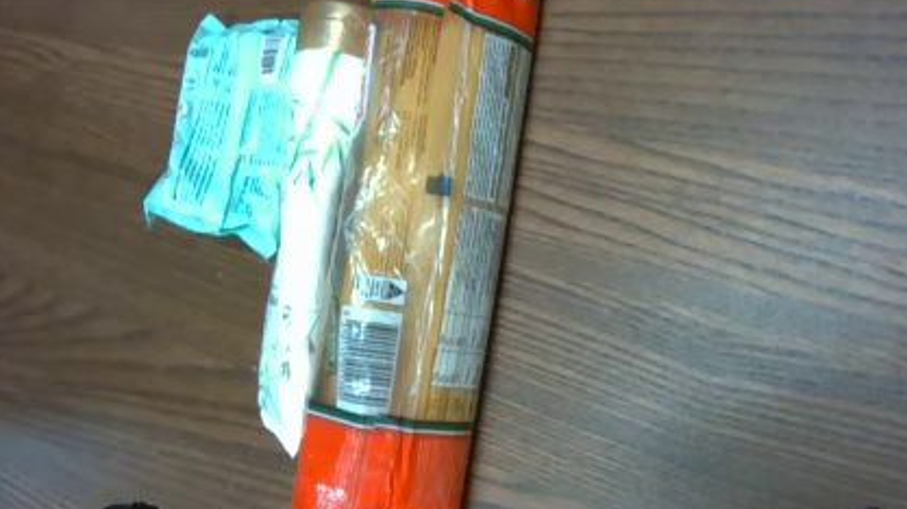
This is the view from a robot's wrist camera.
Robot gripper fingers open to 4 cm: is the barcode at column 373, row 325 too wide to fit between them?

no

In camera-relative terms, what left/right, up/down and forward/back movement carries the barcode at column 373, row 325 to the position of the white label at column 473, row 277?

4.2 cm to the right, 2.1 cm up, 1.7 cm forward

